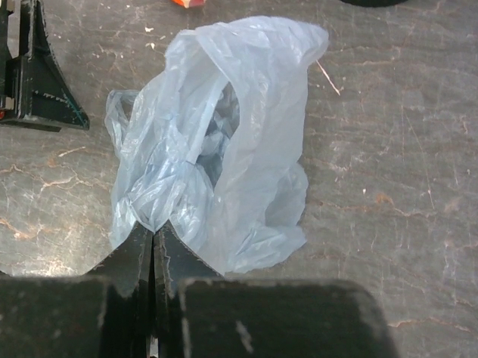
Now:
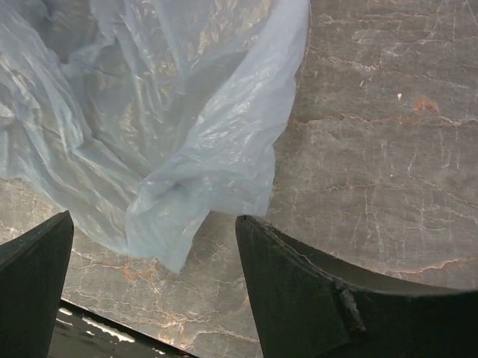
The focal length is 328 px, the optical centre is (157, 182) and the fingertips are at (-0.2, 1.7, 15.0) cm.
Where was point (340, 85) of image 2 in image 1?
[320, 180]
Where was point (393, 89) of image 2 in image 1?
[359, 185]
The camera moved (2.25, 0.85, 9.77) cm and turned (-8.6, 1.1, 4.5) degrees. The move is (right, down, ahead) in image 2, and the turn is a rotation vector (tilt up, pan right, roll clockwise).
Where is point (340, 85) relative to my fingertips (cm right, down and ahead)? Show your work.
Match in image 1: (320, 180)
Lens distortion: small
With the camera's turn undone = (320, 180) rotated by (8.6, -1.1, -4.5) degrees = (312, 118)
Shift in y = 118 - 85 = 33 px
Pixels from centre = 118 - 182 = -64 px
Depth = (focal length * move down - pixels from centre * move ahead) / shift = (328 * 0.85 - (-64) * 9.77) / 33 = (278.8 - (-625.28)) / 33 = 904.08 / 33 = 27.4 cm
Right of the camera ≈ 15.5 cm
Down from the camera ≈ -8.2 cm
Offset = (right, down, depth) - fingertips = (15.5, -8.2, 27.4) - (-0.2, 1.7, 15.0) = (15.7, -9.9, 12.4) cm
Between the fingers? no
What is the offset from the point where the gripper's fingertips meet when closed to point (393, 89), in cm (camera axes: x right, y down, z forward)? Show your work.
Match in image 1: (359, 185)
Lens distortion: small
With the camera's turn undone = (359, 185) rotated by (8.6, -1.1, -4.5) degrees = (351, 120)
Shift in x = 351 - 393 = -42 px
Pixels from centre = 351 - 157 = 194 px
Depth = (focal length * move right - pixels from centre * move ahead) / shift = (328 * 2.25 - 194 * 9.77) / (-42) = (738 - 1895.38) / (-42) = -1157.38 / (-42) = 27.6 cm
Right of the camera ≈ 20.2 cm
Down from the camera ≈ -7.9 cm
Offset = (right, down, depth) - fingertips = (20.2, -7.9, 27.6) - (-0.2, 1.7, 15.0) = (20.4, -9.6, 12.6) cm
Between the fingers? no
